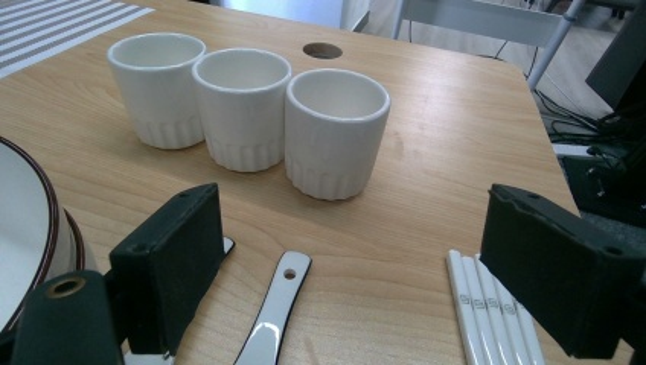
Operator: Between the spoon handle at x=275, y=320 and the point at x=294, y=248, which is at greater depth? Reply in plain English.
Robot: Probably the point at x=294, y=248.
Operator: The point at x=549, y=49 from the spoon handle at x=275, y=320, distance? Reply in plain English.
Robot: I get 1.858 m.
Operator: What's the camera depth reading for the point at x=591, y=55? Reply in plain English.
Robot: It's 2.197 m away.
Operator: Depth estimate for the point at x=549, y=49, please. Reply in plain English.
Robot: The camera is 1.515 m from the point at x=549, y=49.
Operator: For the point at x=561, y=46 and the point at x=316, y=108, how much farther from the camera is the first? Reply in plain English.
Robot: by 2.052 m
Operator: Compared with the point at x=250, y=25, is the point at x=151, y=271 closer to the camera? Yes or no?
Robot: Yes
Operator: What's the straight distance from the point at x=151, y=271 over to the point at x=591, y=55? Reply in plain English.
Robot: Roughly 2.945 m.
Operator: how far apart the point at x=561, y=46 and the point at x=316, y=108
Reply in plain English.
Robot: Looks like 2.791 m.
